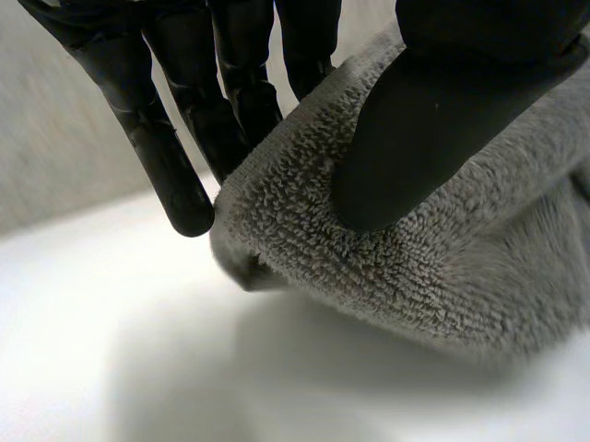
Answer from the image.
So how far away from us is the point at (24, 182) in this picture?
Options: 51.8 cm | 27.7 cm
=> 51.8 cm
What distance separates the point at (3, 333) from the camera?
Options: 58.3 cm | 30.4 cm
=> 30.4 cm
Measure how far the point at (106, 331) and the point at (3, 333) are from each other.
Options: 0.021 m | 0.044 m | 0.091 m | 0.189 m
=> 0.091 m
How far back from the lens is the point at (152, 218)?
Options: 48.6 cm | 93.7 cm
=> 48.6 cm
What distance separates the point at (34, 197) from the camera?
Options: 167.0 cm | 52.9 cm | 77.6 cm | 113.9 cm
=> 52.9 cm
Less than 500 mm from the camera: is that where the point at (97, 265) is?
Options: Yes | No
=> Yes
